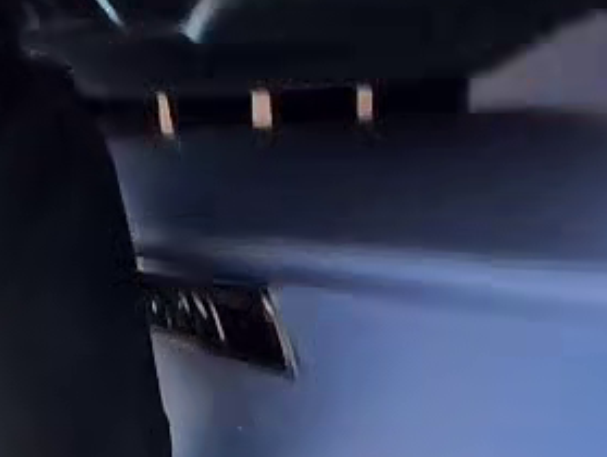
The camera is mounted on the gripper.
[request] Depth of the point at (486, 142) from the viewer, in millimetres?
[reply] approx. 77 millimetres
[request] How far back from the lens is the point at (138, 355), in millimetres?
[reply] approx. 66 millimetres
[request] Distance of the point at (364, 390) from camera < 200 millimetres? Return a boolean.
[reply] true
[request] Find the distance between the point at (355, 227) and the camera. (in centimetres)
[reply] approx. 6.9 centimetres
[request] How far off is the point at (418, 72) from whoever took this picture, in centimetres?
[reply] approx. 7.3 centimetres
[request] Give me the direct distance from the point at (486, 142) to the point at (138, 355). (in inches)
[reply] approx. 1.8 inches
